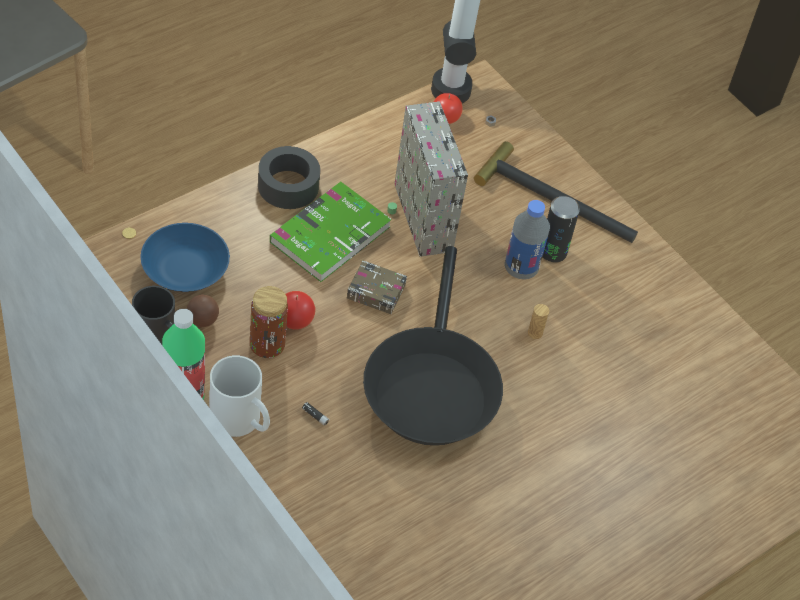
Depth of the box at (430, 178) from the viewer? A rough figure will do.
about 287 cm
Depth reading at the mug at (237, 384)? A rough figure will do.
about 277 cm
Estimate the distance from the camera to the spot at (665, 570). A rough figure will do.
about 267 cm
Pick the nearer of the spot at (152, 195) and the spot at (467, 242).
the spot at (467, 242)
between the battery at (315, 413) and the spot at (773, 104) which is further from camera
the spot at (773, 104)
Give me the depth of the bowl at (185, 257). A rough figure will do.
about 296 cm
